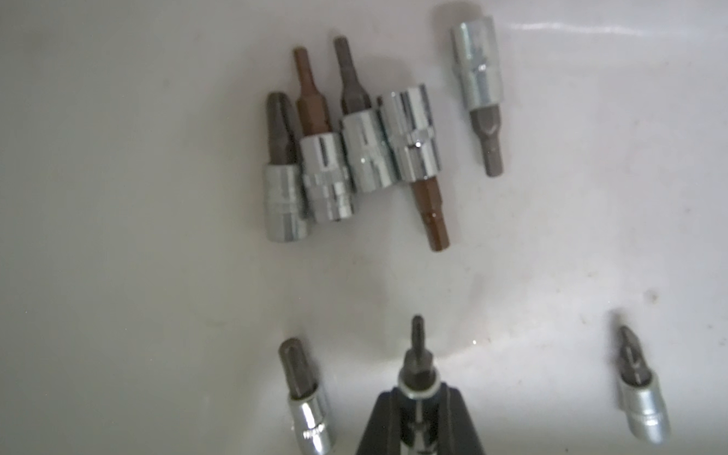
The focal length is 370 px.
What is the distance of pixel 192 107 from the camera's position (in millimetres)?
100

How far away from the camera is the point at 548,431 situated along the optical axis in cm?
11.2

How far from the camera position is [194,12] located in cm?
9.3

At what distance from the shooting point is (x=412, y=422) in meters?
0.097

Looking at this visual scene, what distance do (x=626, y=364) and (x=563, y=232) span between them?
4.1cm

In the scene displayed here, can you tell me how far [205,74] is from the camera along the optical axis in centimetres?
9.7

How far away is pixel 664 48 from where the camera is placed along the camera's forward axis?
2.95 inches

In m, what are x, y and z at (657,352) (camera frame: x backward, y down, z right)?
(-0.099, 0.035, 0.087)

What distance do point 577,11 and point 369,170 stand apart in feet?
0.192

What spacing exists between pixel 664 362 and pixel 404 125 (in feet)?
0.333

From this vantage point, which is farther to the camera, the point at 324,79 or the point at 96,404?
the point at 96,404

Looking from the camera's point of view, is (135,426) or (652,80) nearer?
(652,80)

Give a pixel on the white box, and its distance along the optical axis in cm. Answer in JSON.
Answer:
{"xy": [637, 140], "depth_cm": 8.3}

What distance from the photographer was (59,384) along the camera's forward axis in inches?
5.25

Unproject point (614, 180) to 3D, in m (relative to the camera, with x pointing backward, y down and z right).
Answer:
(-0.087, -0.011, 0.065)

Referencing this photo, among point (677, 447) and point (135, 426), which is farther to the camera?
point (135, 426)

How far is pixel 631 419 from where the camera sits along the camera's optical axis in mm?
103

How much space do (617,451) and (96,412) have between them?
0.548 ft
